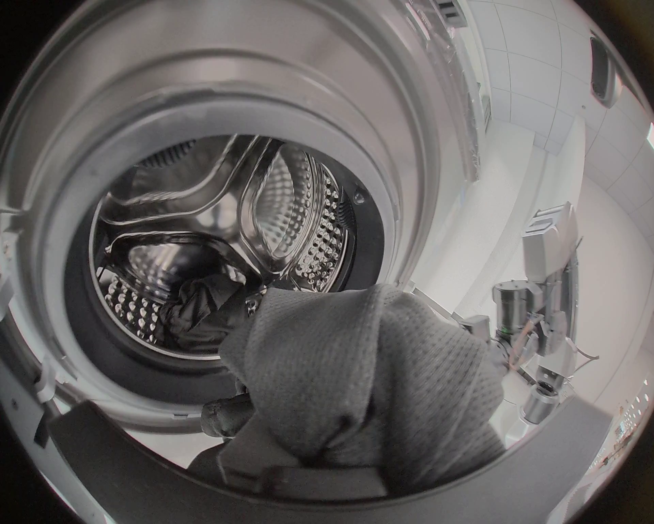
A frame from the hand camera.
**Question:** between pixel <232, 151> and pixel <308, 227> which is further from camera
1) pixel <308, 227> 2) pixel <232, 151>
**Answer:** 1) pixel <308, 227>

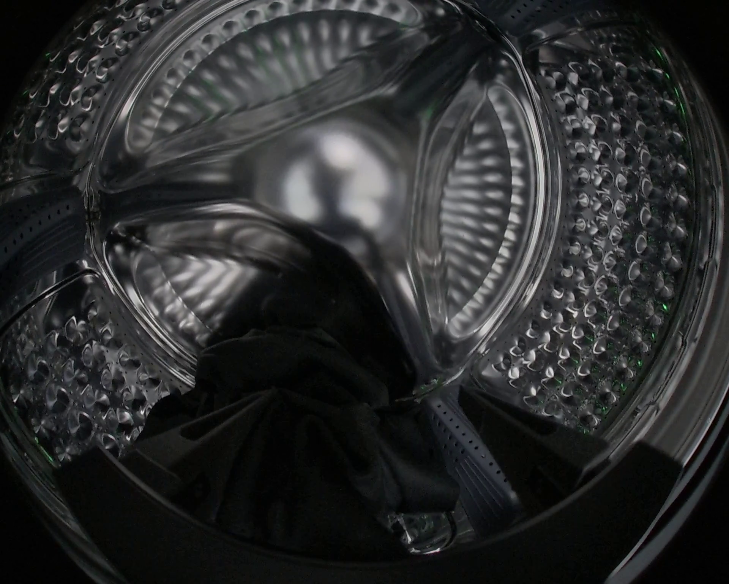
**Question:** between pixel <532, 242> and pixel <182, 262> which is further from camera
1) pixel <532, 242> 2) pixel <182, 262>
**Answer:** 1) pixel <532, 242>

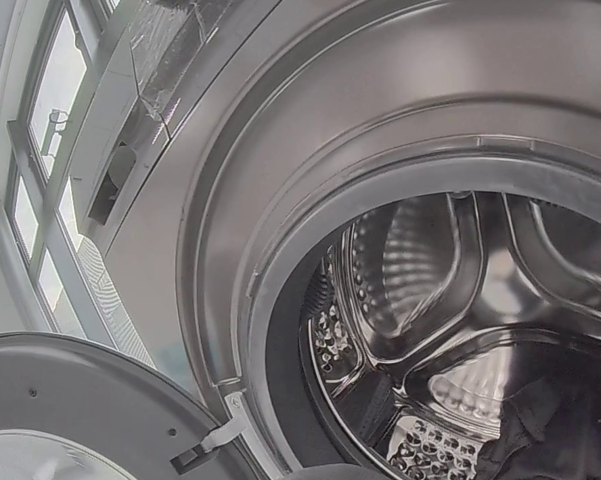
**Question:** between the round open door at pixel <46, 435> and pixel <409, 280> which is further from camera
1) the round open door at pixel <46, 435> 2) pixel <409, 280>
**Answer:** 2) pixel <409, 280>

